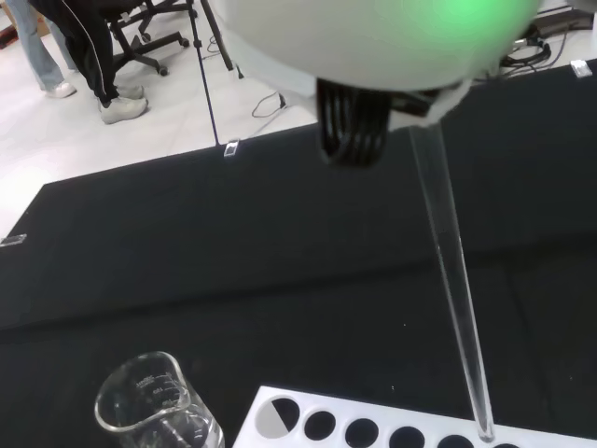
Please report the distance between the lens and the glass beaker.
Roughly 47.5 cm.
